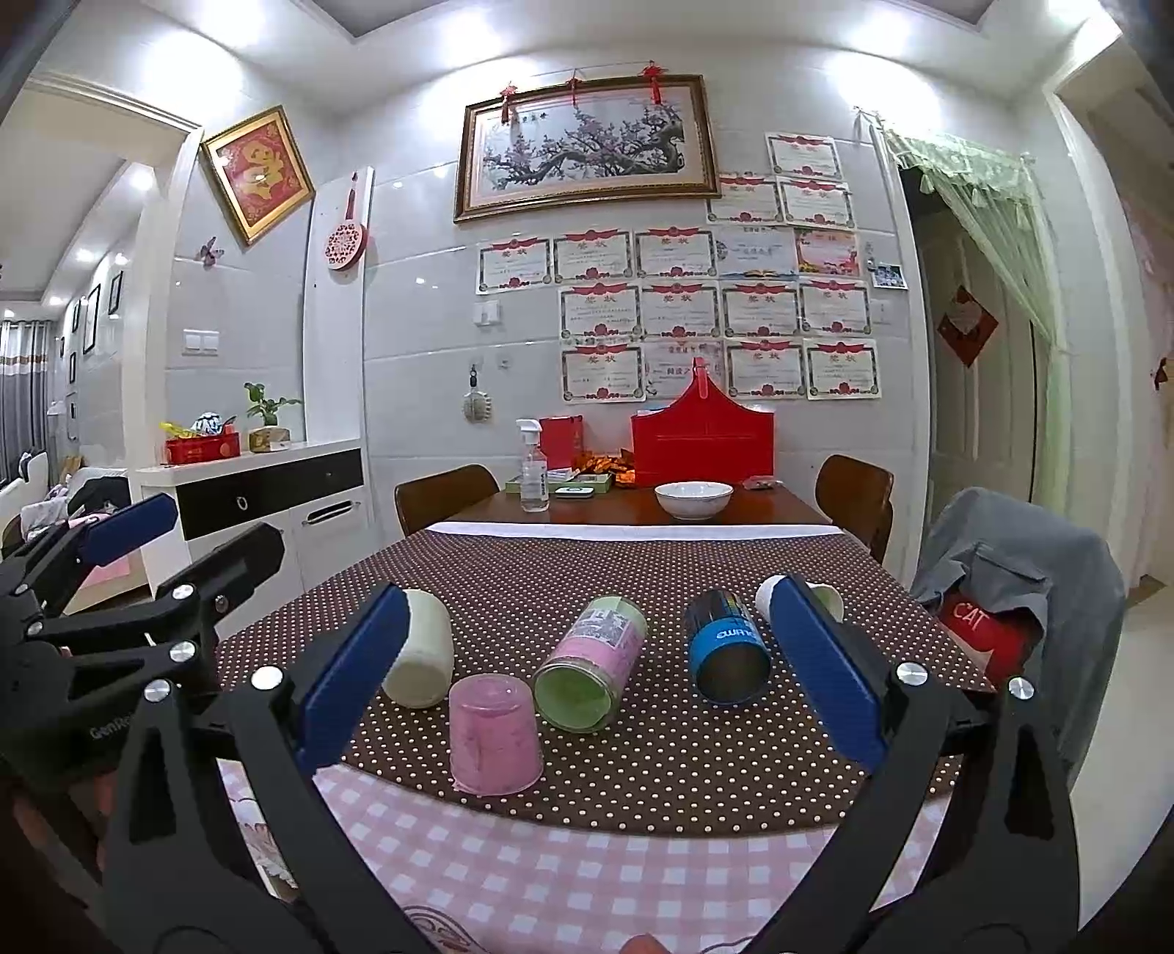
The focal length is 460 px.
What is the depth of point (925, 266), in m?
1.821
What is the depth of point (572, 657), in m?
0.319
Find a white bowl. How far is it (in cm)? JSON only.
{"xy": [692, 500], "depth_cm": 89.3}
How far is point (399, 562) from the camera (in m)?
0.700
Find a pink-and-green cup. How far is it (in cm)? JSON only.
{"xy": [591, 663], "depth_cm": 31.2}
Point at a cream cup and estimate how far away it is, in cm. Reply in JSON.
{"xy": [420, 648], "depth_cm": 33.2}
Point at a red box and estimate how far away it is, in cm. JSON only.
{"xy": [703, 446], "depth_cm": 126.5}
